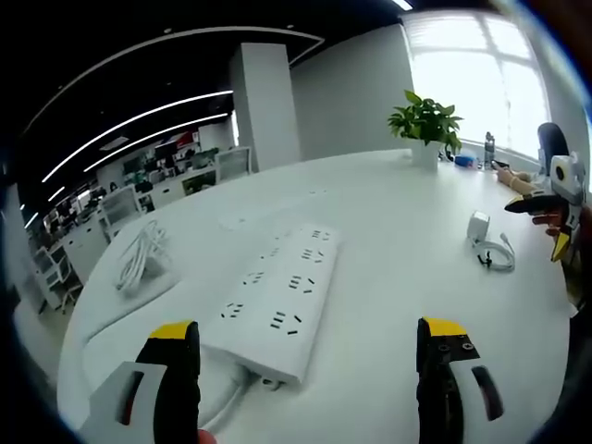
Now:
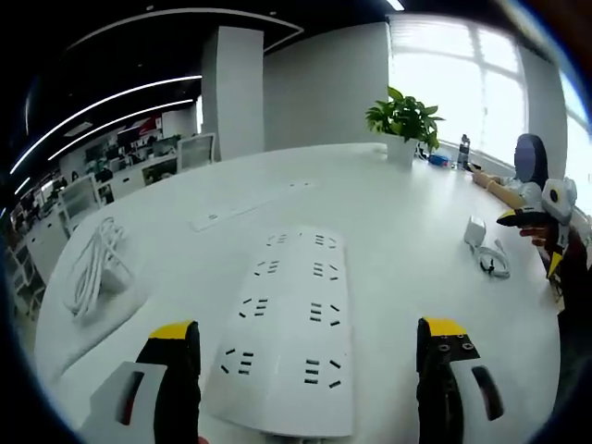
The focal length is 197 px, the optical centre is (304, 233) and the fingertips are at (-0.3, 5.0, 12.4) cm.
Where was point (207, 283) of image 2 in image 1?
[227, 268]
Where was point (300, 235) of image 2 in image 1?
[300, 230]
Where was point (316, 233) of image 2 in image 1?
[315, 229]
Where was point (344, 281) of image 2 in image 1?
[329, 267]
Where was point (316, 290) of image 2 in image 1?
[300, 268]
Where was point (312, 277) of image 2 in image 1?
[299, 260]
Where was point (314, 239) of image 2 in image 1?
[311, 233]
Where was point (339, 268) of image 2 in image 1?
[325, 255]
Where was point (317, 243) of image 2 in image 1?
[313, 236]
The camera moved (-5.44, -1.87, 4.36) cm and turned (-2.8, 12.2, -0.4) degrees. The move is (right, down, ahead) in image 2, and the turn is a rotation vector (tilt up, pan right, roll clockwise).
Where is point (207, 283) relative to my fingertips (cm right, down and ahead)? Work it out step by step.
In image 1: (227, 268)
Lens distortion: too large to triangulate
Depth ≈ 19.0 cm
Right of the camera ≈ -10.5 cm
Down from the camera ≈ 5.5 cm
Offset = (right, down, depth) - fingertips = (-10.5, 5.5, 19.0) - (-0.3, 5.0, 12.4) = (-10.2, 0.5, 6.6) cm
Would the fingertips close on that exact spot? no
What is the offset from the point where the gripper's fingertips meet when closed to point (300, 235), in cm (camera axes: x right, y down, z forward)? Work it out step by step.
In image 1: (300, 230)
Lens distortion: small
Corrected for the turn = (300, 230) rotated by (2.8, -12.2, 0.4) degrees = (257, 220)
Shift in x = 257 - 300 = -43 px
Pixels from centre = 257 - 304 = -47 px
Depth = (focal length · move right - pixels from centre · move ahead) / shift = (197 · (-5.44) - (-47) · 4.36) / (-43) = (-1071.68 - (-204.92)) / (-43) = -866.76 / (-43) = 20.2 cm
Right of the camera = (x - centre x) · depth / focal length = (300 - 304) · 20.2 / 197 = -0.4 cm
Down from the camera = (y - centre y) · depth / focal length = (235 - 233) · 20.2 / 197 = 0.2 cm
Offset = (right, down, depth) - fingertips = (-0.4, 0.2, 20.2) - (-0.3, 5.0, 12.4) = (-0.1, -4.8, 7.8) cm
Would the fingertips close on that exact spot? no
